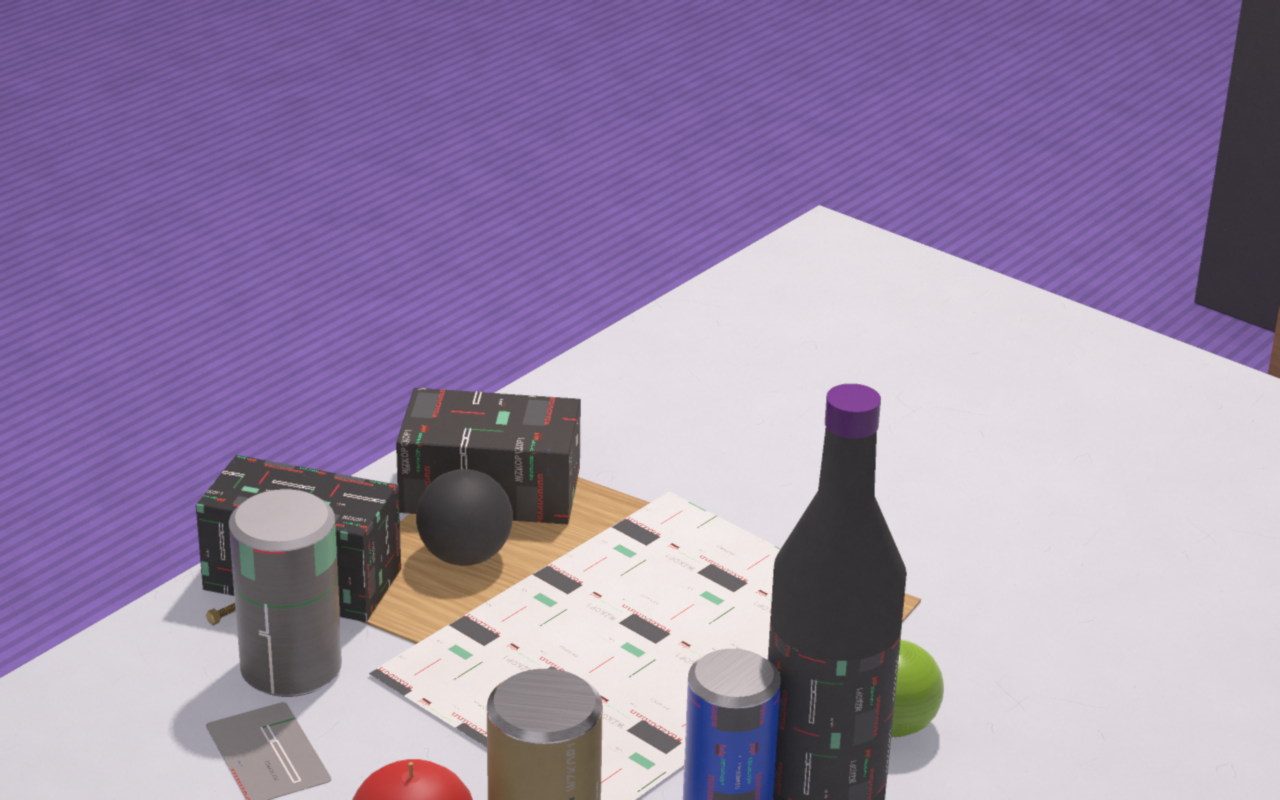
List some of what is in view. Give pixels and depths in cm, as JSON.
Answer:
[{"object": "ball", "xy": [464, 517], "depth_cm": 168.8}, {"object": "bolt", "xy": [219, 614], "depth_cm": 166.7}]

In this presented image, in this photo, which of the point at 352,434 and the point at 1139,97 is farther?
the point at 1139,97

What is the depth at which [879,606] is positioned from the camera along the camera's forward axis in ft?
4.570

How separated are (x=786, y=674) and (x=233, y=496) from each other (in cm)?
44.0

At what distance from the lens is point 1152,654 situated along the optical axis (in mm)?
1665

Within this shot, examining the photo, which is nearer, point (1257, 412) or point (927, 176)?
point (1257, 412)

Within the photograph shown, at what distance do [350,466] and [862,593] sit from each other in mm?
1824

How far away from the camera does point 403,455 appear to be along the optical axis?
1756 millimetres

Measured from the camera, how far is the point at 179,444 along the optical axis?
10.427 ft

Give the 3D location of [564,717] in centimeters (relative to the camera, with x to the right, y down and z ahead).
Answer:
(-4.2, 17.9, 140.1)

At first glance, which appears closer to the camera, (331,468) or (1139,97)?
(331,468)

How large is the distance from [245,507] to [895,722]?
43.0 centimetres

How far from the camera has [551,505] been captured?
1767 mm

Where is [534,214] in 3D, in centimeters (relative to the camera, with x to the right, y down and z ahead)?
(-15.9, -27.9, 374.4)

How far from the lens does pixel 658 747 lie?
5.140 ft

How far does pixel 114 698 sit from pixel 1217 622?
73.9 cm

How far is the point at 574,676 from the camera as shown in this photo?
56.42 inches

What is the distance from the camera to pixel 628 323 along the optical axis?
2029 mm
